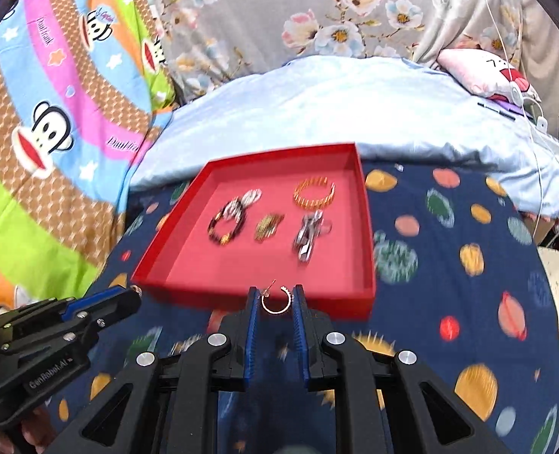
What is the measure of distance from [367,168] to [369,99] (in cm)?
29.3

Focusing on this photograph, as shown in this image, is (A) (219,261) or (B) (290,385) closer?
(B) (290,385)

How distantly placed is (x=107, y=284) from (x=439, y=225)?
0.475m

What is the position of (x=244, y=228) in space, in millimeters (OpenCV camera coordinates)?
(-45, 2, 304)

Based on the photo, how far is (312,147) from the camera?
0.329m

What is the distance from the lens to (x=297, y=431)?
128mm

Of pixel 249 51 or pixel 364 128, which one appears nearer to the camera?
pixel 364 128

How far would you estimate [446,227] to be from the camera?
0.745 feet

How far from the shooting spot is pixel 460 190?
0.263 m

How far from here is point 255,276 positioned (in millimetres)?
246

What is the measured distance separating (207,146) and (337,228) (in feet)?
1.125

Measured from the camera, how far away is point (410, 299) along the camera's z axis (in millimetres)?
183

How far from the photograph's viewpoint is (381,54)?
0.781m

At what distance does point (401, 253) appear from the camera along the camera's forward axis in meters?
0.220

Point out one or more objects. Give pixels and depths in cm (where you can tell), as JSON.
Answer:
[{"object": "bright cartoon-monkey blanket", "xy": [55, 126]}, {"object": "pink pillow", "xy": [492, 75]}, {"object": "pale blue quilt", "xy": [351, 107], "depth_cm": 46.6}, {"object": "navy planet-print cloth", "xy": [446, 270], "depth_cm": 19.1}, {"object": "red tray", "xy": [184, 289], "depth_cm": 19.5}]

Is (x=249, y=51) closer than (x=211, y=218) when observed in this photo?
No

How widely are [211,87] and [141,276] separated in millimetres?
1140

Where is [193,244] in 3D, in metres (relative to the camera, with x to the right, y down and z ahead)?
(-0.117, 0.024, 0.305)
